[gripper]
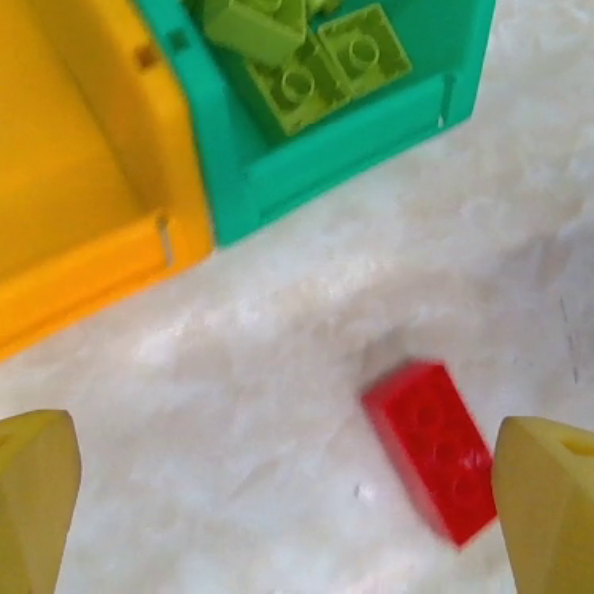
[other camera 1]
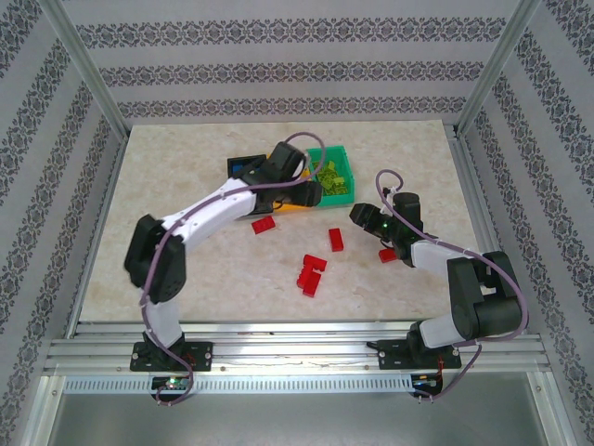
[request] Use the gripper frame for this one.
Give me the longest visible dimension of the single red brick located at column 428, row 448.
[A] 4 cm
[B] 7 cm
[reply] B
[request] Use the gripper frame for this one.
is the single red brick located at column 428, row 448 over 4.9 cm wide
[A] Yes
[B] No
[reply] B
